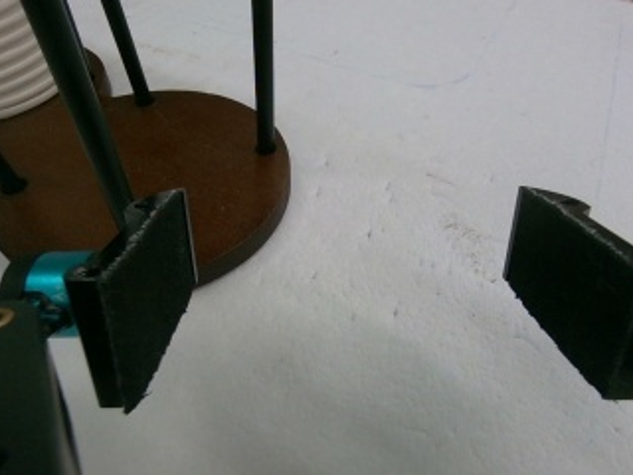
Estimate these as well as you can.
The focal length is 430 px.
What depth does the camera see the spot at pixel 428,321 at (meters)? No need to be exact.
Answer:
Around 0.14 meters.
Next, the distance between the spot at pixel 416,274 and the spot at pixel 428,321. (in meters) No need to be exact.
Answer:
Around 0.02 meters.
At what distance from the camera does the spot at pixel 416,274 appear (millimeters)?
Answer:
Around 148 millimeters.
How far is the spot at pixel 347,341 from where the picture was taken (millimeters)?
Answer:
Around 131 millimeters.
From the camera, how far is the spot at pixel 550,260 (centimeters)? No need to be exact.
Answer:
Around 9 centimeters.
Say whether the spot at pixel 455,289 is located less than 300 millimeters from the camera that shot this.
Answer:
Yes.
